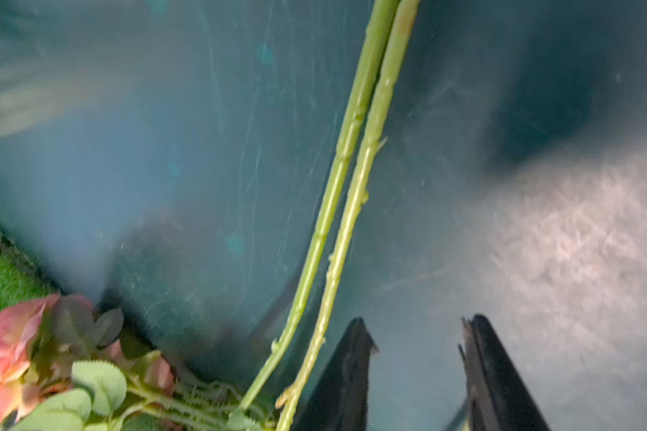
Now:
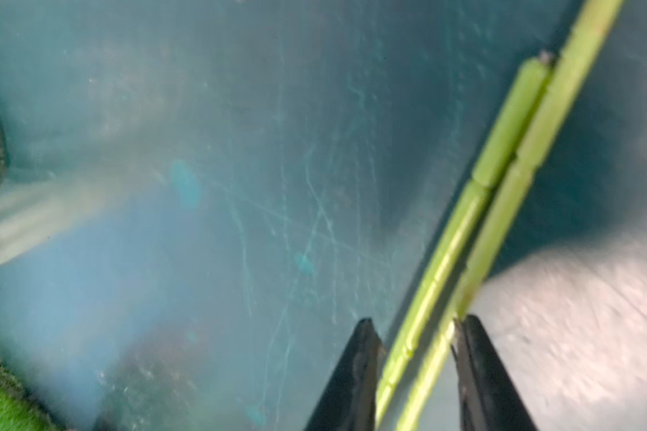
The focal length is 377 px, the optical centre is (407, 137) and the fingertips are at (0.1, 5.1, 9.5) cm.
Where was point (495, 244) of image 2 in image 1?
out of view
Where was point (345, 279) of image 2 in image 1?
[302, 63]
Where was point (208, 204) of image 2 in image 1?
[175, 6]
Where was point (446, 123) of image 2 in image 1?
out of view
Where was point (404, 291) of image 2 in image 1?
[354, 61]
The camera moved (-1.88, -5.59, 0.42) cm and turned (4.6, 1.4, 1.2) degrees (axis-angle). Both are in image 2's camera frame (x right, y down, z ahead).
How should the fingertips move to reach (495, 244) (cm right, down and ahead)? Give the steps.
Same point in image 1: out of view, so can't triangulate
Estimated depth ≈ 9.3 cm
Right of the camera ≈ 2.2 cm
Down from the camera ≈ 2.5 cm
Offset = (right, down, depth) − fingertips = (2.2, 2.5, 9.3) − (0.1, 5.1, 9.5) = (2.1, -2.6, -0.2) cm
Between the fingers? no
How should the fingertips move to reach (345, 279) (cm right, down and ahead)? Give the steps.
Same point in image 1: (302, 63)
Lens distortion: small
Without the rotation = (302, 63) rotated by (-4.6, -1.4, -1.2) degrees = (292, 96)
Shift in y = 96 − 279 = -183 px
Pixels from centre = 96 − 137 = -41 px
Depth = (focal length × move down − pixels from centre × move ahead) ÷ shift = (377 × (-5.59) − (-41) × 0.42) ÷ (-183) = (-2107.43 − (-17.22)) ÷ (-183) = -2090.21 ÷ (-183) = 11.4 cm
Right of the camera ≈ -1.9 cm
Down from the camera ≈ 4.0 cm
Offset = (right, down, depth) − fingertips = (-1.9, 4.0, 11.4) − (0.1, 5.1, 9.5) = (-2.0, -1.1, 1.9) cm
Between the fingers? no
